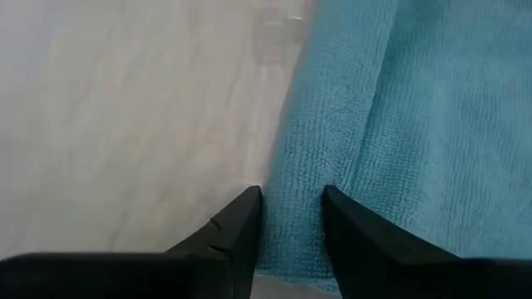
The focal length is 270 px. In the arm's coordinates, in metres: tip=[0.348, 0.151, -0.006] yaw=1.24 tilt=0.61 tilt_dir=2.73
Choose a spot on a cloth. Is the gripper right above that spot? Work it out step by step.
Cloth: pixel (407, 128)
Spot straight below the gripper: (292, 196)
Error right in the picture ≈ 0.053 m
Error up in the picture ≈ 0.032 m
Picture right, in the arm's axes = (cos(yaw), sin(yaw)) = (cos(1.24), sin(1.24)) = (0.325, 0.946)
Picture up, in the arm's axes = (-sin(yaw), cos(yaw)) = (-0.946, 0.325)
Move = error right × picture right + error up × picture up = 0.053 × (0.325, 0.946) + 0.032 × (-0.946, 0.325) = (-0.013, 0.061) m
Target = tip + move = (0.348, 0.151) + (-0.013, 0.061) = (0.335, 0.212) m
Distance to move = √((-0.013)² + 0.061²) = 0.062 m
Lined up (within 0.02 m)? 0.062 ≥ 0.02, so no
